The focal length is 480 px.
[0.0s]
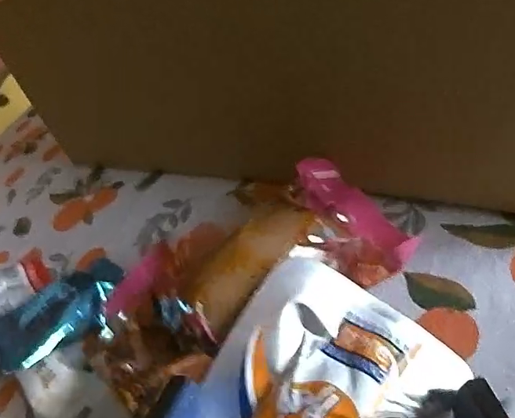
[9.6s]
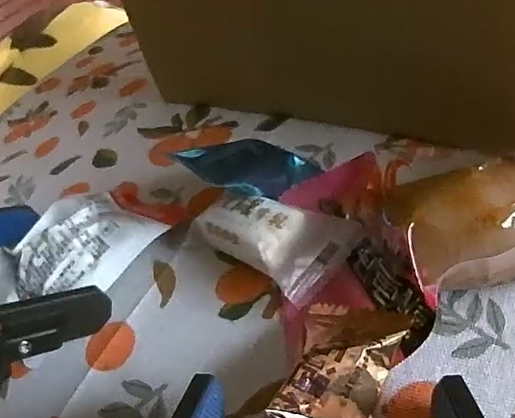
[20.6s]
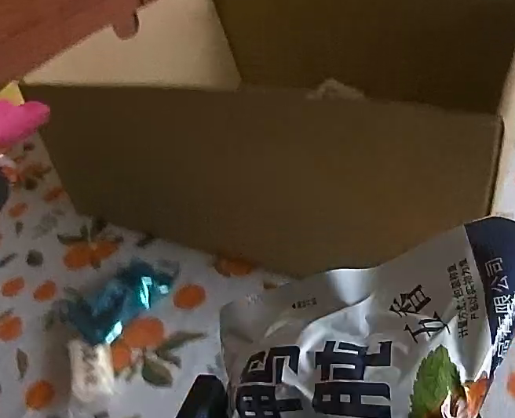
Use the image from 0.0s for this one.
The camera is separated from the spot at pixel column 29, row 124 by 42 centimeters.
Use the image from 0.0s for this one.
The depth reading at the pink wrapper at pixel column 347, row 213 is 16 centimeters.
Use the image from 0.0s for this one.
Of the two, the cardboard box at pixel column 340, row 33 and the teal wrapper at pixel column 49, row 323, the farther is the teal wrapper.
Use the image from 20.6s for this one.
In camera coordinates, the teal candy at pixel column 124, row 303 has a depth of 27 centimeters.
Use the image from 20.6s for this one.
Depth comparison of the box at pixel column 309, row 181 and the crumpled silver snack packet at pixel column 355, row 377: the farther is the box.
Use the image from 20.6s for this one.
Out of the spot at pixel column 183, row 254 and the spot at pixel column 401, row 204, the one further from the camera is the spot at pixel column 183, row 254.
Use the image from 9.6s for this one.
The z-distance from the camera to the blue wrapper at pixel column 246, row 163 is 17 centimeters.
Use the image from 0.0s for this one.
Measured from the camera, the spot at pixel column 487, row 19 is 11 centimeters away.
